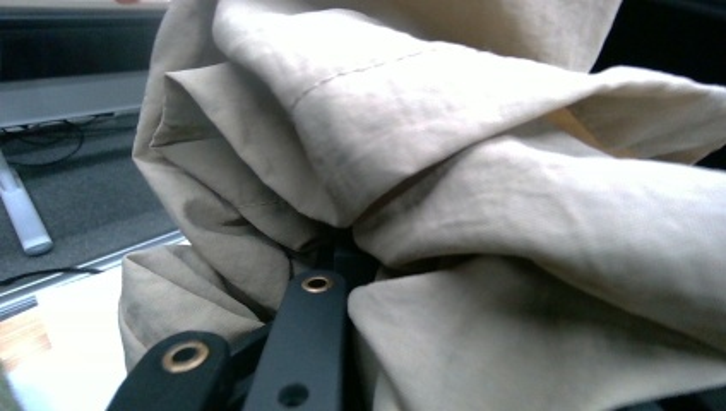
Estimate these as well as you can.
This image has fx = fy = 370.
The distance between the lens and the surface at (89, 209) is 1.37 metres.
Between the surface at (113, 105) and the surface at (95, 124), the distance is 0.42 metres.
How much farther the surface at (76, 166) is than the surface at (36, 324) from the camera: 1.15 metres.
Between the surface at (95, 124) and the surface at (113, 105), the one more in the foreground is the surface at (113, 105).
